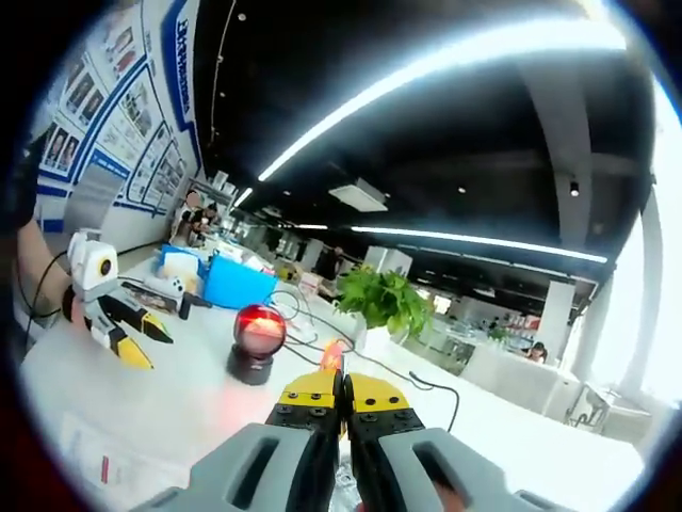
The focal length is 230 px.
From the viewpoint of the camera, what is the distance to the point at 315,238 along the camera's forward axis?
218.58 inches

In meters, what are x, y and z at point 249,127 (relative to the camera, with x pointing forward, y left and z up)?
(3.176, 1.860, 2.422)

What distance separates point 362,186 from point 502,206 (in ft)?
7.718

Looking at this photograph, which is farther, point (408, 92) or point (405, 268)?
point (405, 268)

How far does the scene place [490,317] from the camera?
14.955 feet

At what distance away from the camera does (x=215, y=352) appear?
1.162 feet

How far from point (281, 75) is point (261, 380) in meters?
2.968

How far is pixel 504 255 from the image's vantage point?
4.000 m

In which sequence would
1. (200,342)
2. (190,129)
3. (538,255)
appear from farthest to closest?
(538,255) → (190,129) → (200,342)

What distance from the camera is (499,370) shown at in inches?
28.66

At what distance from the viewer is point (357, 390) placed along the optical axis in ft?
0.273

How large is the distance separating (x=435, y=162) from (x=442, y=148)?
0.303m

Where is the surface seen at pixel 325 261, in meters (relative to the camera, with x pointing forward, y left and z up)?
(5.287, 0.676, 0.039)

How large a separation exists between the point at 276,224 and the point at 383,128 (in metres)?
4.205

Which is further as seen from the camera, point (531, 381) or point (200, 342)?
point (531, 381)

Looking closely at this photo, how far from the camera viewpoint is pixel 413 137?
2.319m

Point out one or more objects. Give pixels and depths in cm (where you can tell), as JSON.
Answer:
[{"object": "black scanner", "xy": [256, 344], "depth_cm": 32.4}, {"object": "white table", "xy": [180, 406]}, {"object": "green plant", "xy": [384, 299], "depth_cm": 75.4}, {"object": "printed sheet", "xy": [96, 459]}, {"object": "blue box", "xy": [240, 283], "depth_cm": 62.3}]

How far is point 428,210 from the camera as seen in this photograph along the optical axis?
3800 mm
